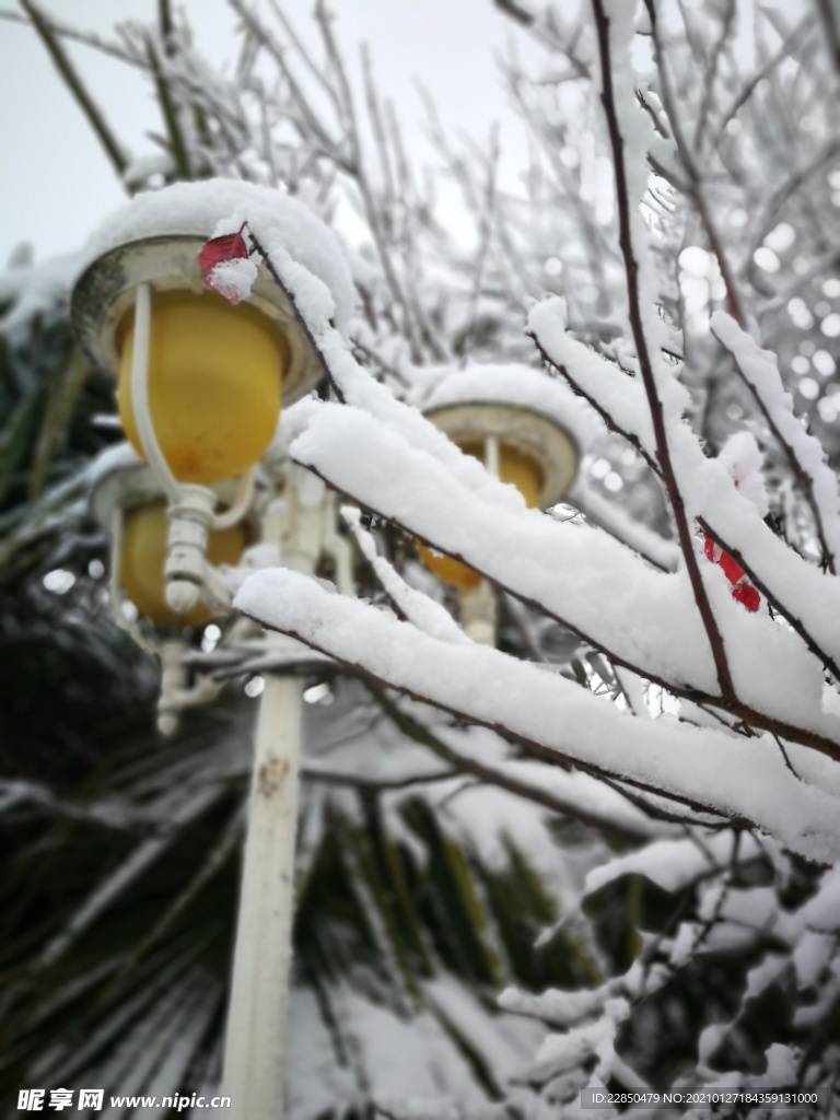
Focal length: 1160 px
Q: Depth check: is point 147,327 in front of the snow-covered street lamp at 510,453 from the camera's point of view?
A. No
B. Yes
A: B
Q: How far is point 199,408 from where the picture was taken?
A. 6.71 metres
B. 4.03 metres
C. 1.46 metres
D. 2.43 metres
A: C
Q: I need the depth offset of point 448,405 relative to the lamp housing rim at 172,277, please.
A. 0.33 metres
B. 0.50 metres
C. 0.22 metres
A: A
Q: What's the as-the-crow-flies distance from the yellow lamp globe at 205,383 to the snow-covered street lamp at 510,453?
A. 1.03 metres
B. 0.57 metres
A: B
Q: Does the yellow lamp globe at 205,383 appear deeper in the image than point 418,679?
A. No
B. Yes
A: B
